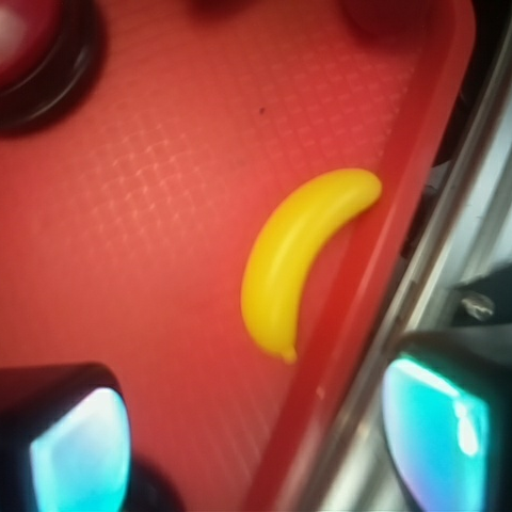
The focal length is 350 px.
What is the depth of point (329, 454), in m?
0.147
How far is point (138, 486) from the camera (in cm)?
14.6
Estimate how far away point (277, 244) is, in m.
0.144
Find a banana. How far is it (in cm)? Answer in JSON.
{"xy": [310, 216], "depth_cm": 14.5}
